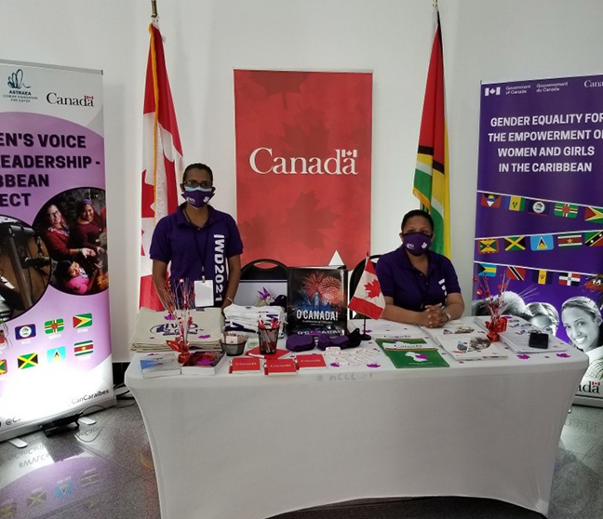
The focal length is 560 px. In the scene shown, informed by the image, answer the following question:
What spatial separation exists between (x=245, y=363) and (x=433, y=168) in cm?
226

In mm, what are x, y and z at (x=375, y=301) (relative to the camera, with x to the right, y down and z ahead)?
(306, 175, 2305)

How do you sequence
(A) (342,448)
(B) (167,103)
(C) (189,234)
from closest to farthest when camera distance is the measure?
(A) (342,448)
(C) (189,234)
(B) (167,103)

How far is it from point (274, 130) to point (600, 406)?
111 inches

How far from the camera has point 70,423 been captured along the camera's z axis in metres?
3.33

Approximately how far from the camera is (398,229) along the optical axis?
13.8ft

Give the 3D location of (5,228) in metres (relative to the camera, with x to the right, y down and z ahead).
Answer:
(-1.60, -0.17, 3.02)

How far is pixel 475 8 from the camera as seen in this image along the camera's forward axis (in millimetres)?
3940

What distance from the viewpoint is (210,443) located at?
2065 millimetres

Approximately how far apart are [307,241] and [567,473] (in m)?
2.15

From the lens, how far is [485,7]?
394 cm

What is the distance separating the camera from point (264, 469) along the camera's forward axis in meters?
2.12

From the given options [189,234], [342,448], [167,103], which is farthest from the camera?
[167,103]

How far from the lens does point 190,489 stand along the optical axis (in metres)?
2.09

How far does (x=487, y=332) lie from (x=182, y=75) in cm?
269

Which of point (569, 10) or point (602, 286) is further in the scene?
point (569, 10)

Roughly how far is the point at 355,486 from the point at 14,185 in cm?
236

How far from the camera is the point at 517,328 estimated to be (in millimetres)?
2526

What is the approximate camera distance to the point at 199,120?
3917 mm

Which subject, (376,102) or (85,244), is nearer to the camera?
(85,244)

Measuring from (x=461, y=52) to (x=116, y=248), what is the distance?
2.83m

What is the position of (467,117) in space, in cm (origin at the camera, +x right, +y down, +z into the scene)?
(121, -104, 407)

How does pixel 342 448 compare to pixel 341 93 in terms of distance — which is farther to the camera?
pixel 341 93
